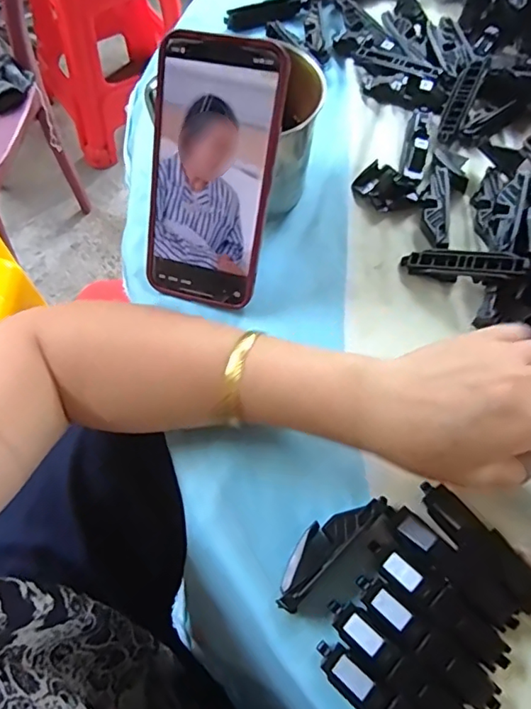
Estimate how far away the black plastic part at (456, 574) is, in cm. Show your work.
Opposite edges: (391, 515), (515, 621)
Physical span parallel to the image plane ≈ 8.7 cm
Span in the image = √((515 - 391)² + (621 - 515)²) = 163 px
Focal length ≈ 530 px
Depth = focal length × physical span / span in the image = 530 × 8.7 / 163 = 28.3 cm
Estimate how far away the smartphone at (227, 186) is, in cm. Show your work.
Opposite edges: (227, 34), (192, 302)
Physical span parallel to the image plane ≈ 17.0 cm
Span in the image = √((227 - 192)² + (302 - 34)²) = 270 px
Depth = focal length × physical span / span in the image = 530 × 17.0 / 270 = 33.4 cm
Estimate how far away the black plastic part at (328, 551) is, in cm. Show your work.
Opposite edges: (376, 499), (278, 607)
Physical span parallel to the image plane ≈ 8.0 cm
Span in the image = √((376 - 278)² + (607 - 499)²) = 146 px
Depth = focal length × physical span / span in the image = 530 × 8.0 / 146 = 29.0 cm
